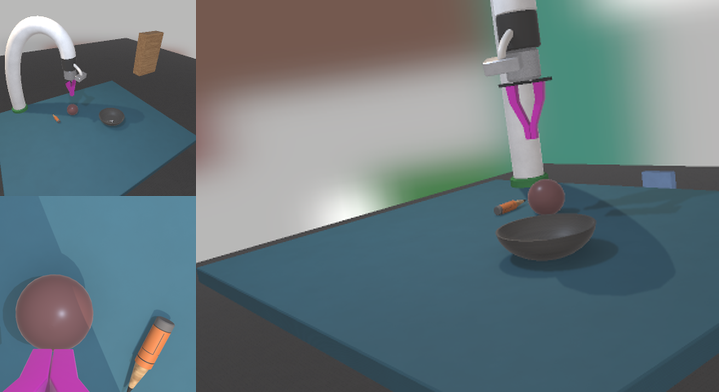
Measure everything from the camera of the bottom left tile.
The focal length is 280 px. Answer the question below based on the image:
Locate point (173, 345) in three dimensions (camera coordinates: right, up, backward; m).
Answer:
(0.076, -0.052, -0.297)

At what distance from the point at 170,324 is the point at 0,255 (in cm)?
17.2

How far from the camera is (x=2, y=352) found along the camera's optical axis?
0.28 metres

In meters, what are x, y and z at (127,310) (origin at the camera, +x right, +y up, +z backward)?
(0.029, -0.016, -0.283)

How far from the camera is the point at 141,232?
263mm

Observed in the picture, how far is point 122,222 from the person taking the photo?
0.851 feet

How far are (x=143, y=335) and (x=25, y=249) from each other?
5.65 inches

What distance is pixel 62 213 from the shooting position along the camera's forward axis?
25.3 centimetres

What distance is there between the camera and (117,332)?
28.8 cm

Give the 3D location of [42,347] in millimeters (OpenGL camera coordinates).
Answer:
(-44, -43, -223)

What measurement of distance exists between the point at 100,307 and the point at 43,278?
7.5cm

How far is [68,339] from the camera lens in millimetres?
219

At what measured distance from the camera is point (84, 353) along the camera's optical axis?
11.50 inches

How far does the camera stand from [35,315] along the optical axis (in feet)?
0.69

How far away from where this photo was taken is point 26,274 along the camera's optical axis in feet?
0.87
